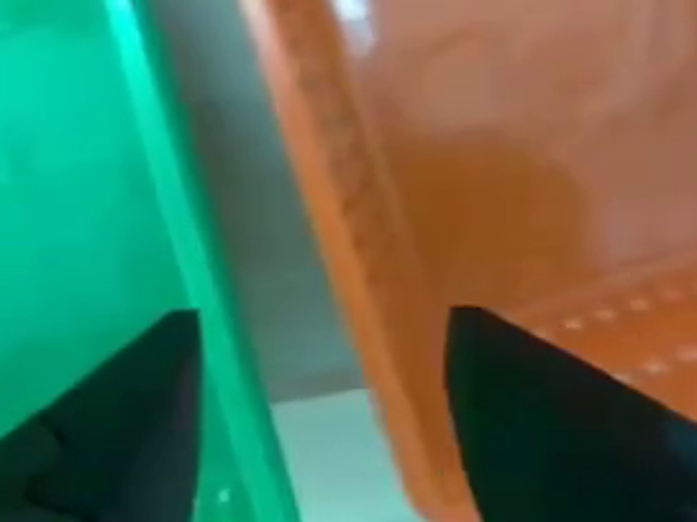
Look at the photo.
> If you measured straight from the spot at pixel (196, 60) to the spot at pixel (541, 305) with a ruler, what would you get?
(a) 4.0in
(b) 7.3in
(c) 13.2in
(a) 4.0in
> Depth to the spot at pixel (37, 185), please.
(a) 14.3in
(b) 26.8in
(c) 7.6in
(c) 7.6in
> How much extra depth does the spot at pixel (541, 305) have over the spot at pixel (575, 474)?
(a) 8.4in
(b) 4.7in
(b) 4.7in
